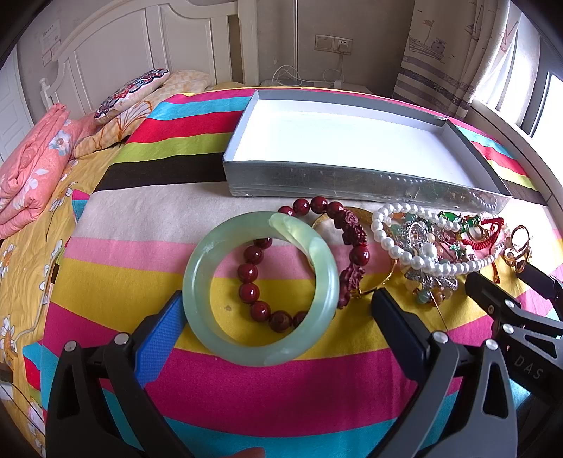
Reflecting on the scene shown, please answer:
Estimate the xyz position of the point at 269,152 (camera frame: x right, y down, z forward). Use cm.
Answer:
(-1.1, -7.4, 19.2)

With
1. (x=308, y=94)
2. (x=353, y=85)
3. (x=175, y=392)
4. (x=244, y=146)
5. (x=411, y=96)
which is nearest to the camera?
(x=175, y=392)

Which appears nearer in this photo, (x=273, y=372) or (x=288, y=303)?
(x=273, y=372)

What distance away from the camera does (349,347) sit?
98mm

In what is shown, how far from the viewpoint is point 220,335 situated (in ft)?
0.306

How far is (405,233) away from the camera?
124 millimetres

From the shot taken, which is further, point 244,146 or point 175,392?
point 244,146

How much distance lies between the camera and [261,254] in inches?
5.01

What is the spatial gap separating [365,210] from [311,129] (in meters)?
0.126

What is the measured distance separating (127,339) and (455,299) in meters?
0.187

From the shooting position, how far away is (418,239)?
0.391ft

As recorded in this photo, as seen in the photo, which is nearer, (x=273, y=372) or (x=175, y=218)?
(x=273, y=372)

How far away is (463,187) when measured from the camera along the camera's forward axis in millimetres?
134

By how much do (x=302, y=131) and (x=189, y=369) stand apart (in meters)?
0.233

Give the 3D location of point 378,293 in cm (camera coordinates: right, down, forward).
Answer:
(5.1, 3.2, 10.3)

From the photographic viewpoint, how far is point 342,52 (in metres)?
0.724

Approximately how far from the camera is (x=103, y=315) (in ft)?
0.339

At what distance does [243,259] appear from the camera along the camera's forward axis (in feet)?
0.428

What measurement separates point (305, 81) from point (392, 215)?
87.6 cm

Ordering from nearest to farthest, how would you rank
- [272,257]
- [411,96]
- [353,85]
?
[272,257] → [411,96] → [353,85]

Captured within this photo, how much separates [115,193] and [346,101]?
11.70 inches

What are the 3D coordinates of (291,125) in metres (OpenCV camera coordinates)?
(0.012, -0.123, 0.228)

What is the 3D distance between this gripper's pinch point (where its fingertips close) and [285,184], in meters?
0.071

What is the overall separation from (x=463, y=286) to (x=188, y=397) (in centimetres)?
18.9

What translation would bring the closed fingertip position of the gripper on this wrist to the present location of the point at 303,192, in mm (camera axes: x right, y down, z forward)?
(17, -64, 25)

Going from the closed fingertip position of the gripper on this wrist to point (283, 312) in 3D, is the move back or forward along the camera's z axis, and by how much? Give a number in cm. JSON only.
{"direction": "back", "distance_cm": 2.5}

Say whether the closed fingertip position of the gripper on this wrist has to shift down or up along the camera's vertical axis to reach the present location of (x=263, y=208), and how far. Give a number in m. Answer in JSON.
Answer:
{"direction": "up", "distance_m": 0.051}
